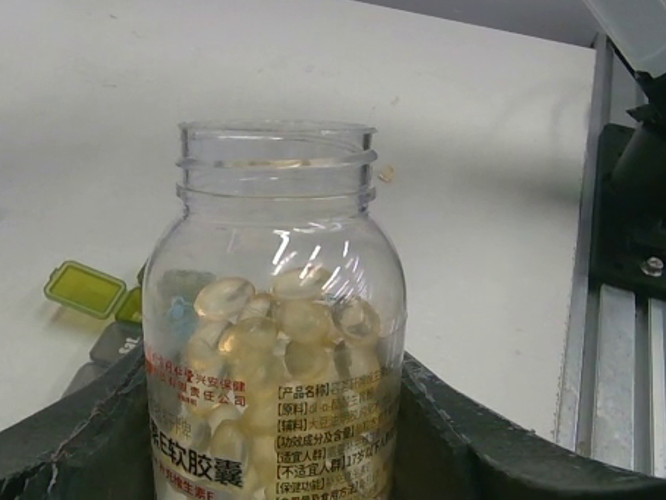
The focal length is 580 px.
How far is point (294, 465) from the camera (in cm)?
9.8
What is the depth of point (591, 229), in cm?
41.5
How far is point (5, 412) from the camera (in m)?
0.30
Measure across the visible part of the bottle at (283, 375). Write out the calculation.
Actual size ~ 4.6 cm
Opposite edges: (148, 375), (399, 375)
Size in pixels = 399 - 148 = 251 px
